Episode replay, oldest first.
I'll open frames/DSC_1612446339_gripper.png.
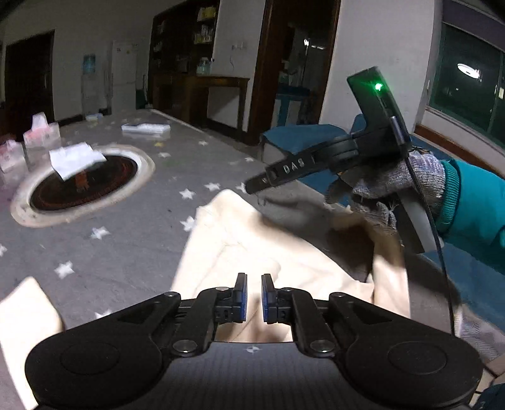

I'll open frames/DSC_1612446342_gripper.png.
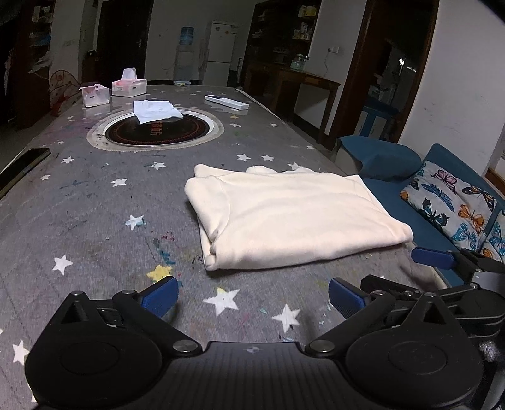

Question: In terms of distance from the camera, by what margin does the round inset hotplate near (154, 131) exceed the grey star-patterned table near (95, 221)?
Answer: Looks like 22.4cm.

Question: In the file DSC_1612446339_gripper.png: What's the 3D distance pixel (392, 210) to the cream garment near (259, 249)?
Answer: Best guess: 14.3cm.

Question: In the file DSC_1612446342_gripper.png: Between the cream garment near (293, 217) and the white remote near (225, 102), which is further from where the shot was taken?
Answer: Looks like the white remote.

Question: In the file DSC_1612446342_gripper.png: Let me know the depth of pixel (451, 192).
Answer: Its depth is about 102.4cm.

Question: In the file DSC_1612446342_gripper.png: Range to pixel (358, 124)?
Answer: That's 255.3cm.

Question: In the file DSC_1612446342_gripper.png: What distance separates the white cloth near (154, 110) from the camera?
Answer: Approximately 52.7cm.

